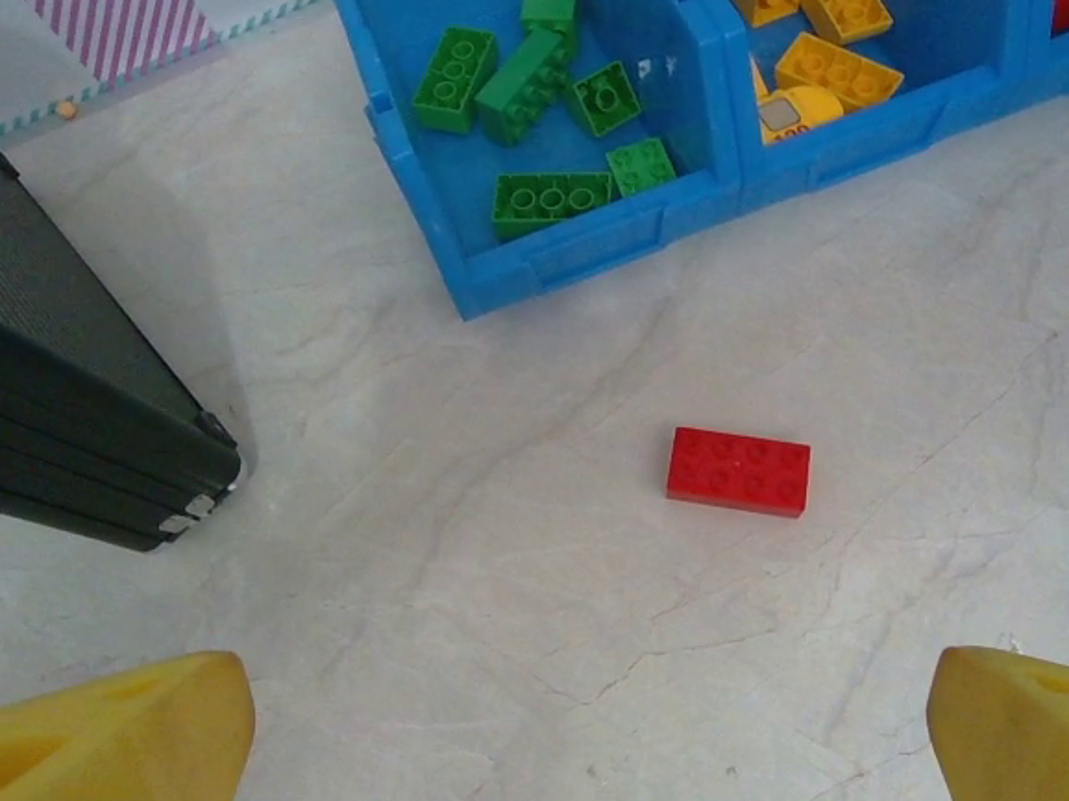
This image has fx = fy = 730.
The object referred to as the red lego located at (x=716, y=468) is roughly 2.5 inches long.
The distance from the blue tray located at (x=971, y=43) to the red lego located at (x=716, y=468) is 10.0 inches.
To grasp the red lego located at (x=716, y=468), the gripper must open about 1.3 inches.
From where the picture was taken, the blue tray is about 14.3 inches away.
